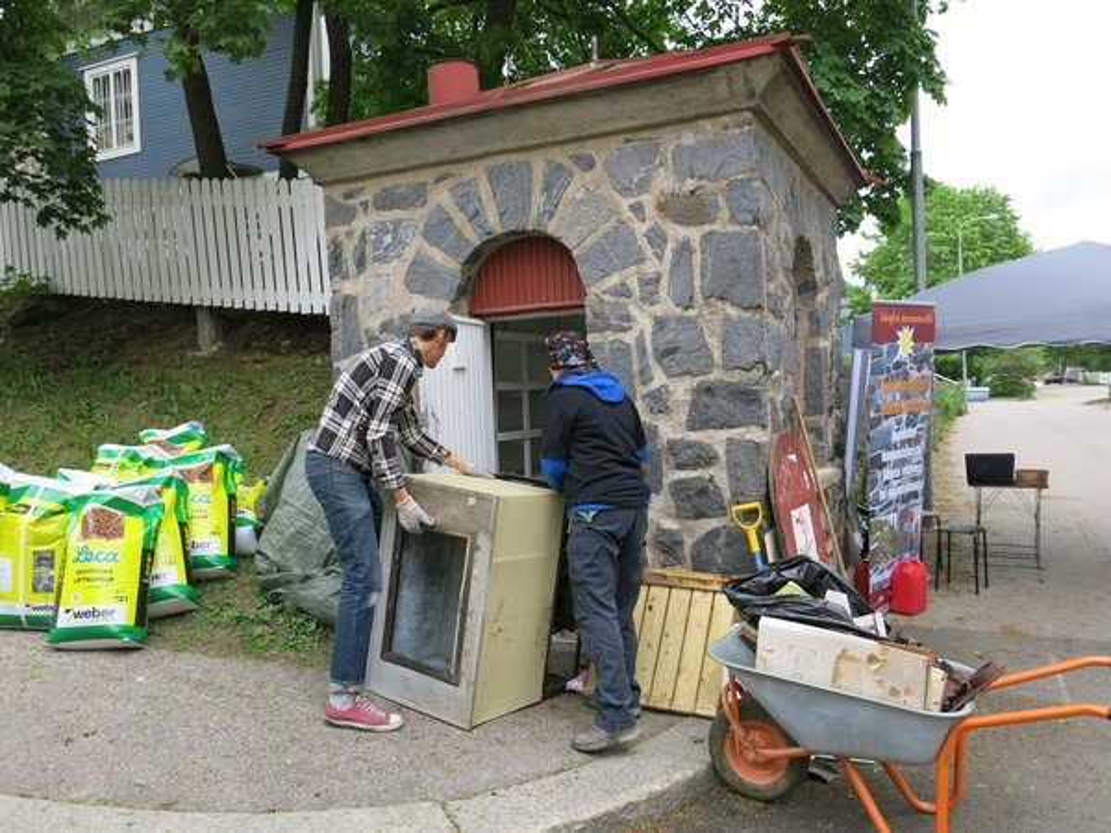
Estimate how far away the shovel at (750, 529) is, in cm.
500.0
